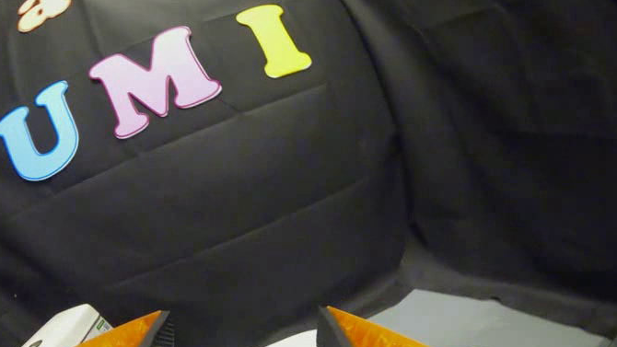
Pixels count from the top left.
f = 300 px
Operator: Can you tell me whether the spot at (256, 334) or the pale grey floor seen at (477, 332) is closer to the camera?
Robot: pale grey floor seen at (477, 332)
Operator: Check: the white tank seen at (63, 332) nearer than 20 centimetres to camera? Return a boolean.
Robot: False
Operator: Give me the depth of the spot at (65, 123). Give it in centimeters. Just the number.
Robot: 69.6
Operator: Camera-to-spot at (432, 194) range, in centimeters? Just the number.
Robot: 109.1
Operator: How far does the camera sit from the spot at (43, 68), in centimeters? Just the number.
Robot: 66.5
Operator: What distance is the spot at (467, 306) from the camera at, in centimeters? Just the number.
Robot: 82.1
